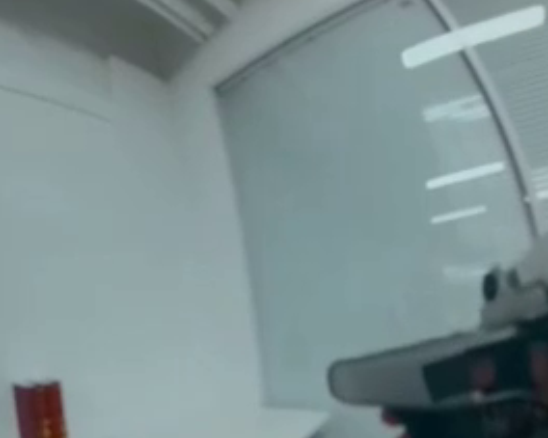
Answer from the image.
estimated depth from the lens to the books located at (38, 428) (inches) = 20
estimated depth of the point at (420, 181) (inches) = 47
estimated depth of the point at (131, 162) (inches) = 54
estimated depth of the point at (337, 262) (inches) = 49
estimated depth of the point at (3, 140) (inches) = 33
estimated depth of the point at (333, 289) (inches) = 49
